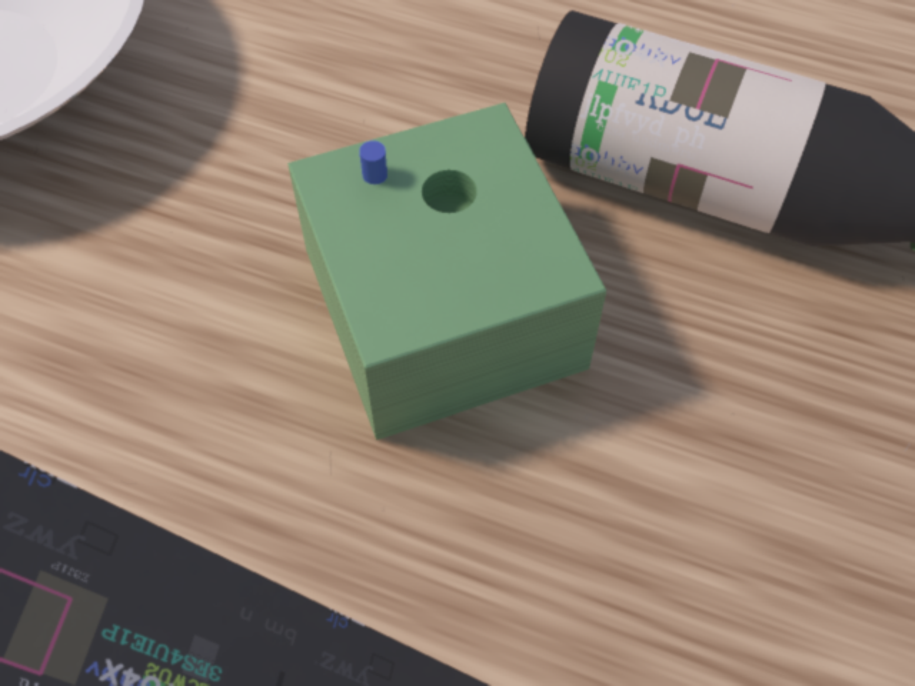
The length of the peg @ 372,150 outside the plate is 1.0 cm.
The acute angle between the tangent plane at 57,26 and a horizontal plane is 38 degrees.
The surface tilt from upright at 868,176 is 45 degrees.
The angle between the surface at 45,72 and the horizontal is 1 degree.
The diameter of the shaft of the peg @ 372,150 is 0.7 cm.
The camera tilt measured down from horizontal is 59 degrees.
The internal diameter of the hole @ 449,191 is 1.5 cm.
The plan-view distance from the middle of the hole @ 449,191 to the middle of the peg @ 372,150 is 2.1 cm.
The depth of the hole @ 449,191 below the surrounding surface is 1.1 cm.
